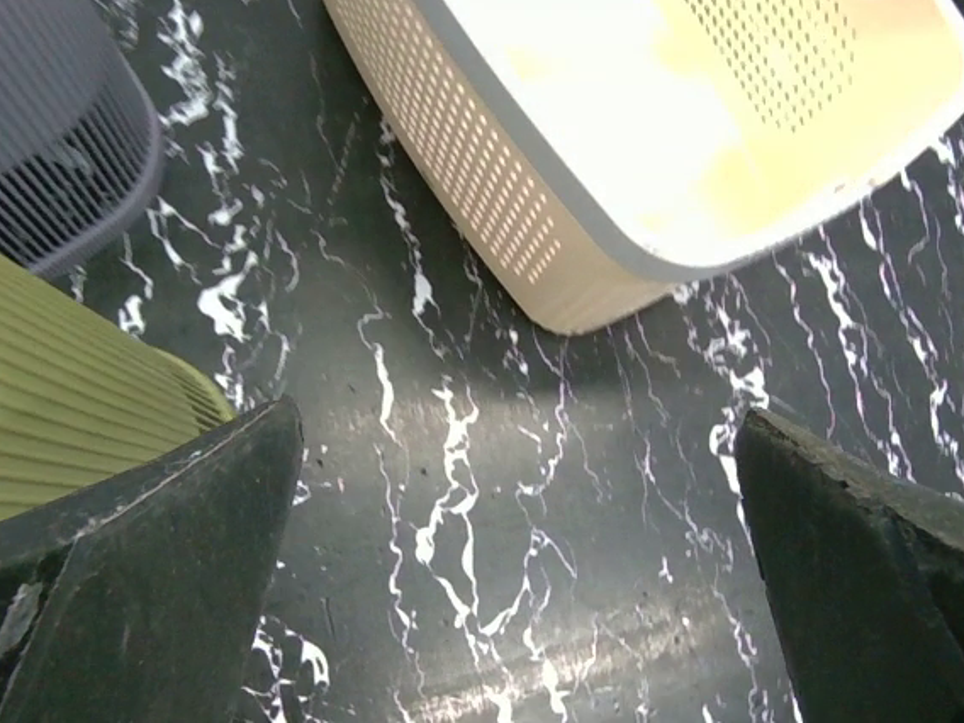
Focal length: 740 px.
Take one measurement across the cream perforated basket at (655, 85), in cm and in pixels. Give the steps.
Real size ≈ 33.5 cm
Edges: (389, 120), (954, 120)
Size in the image = 954 - 389 = 565 px
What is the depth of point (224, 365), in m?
0.452
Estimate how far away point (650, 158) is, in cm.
55.7
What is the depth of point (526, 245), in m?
0.428
